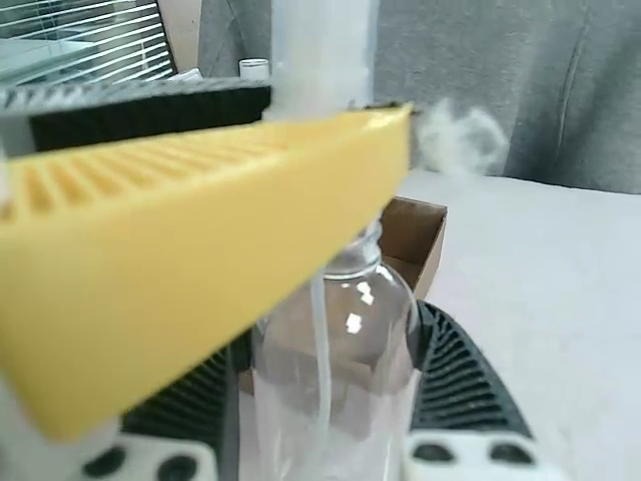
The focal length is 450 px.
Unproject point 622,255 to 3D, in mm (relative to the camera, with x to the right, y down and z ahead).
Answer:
(223, 11, 345)

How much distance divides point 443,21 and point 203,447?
1.368ft

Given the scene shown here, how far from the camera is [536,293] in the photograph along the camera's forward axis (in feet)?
1.017

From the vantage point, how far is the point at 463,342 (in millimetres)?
108

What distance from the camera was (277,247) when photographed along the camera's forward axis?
61 millimetres

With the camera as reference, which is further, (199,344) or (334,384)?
(334,384)

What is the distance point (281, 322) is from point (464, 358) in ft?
0.143

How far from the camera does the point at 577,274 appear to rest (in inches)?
12.85

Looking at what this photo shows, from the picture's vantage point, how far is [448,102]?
43.8 centimetres

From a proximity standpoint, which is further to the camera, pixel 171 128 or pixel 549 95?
pixel 549 95

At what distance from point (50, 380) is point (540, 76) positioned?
492mm

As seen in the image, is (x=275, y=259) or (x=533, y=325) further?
(x=533, y=325)

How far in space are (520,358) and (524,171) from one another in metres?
0.308

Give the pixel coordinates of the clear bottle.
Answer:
[336,321]

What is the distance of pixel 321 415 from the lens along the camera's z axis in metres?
0.117

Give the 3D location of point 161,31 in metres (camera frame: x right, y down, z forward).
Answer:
(-0.440, -0.551, 1.193)

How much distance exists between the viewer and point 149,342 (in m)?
0.049

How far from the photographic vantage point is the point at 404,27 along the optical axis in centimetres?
40.8
